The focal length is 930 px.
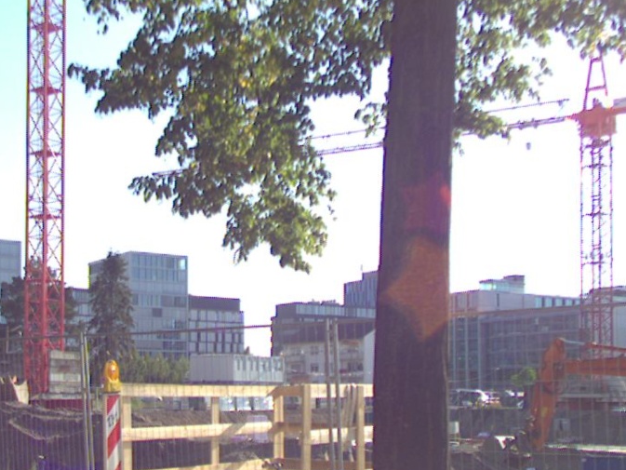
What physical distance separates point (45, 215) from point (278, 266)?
2348 inches

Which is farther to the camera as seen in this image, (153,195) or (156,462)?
(156,462)

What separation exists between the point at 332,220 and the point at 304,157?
0.81 meters

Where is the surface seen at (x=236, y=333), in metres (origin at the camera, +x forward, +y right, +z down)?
(9.74, -0.80, 0.99)

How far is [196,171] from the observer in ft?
27.9

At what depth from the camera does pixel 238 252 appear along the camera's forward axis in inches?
348

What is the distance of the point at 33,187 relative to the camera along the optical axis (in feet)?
217

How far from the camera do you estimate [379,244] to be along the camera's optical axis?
535 cm

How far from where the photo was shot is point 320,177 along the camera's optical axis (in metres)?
7.87

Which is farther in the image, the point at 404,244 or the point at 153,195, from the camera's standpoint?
the point at 153,195

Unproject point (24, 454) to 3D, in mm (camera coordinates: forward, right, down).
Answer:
(25590, -8313, 6139)

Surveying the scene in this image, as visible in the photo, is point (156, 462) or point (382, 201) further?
point (156, 462)

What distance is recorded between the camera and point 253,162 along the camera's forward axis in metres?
7.59

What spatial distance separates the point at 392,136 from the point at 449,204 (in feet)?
1.62

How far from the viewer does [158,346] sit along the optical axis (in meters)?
10.2

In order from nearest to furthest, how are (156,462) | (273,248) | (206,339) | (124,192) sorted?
(124,192) → (273,248) → (206,339) → (156,462)

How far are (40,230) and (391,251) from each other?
63.7 meters

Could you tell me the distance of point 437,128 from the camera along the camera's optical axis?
17.5 feet

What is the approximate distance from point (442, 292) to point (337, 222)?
9.43ft

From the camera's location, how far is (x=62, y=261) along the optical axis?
6525 cm

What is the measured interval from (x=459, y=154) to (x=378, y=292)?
2.76m

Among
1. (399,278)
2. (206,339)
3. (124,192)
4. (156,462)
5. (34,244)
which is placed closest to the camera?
(399,278)

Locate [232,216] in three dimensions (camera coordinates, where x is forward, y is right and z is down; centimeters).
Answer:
(829, -73, -16)
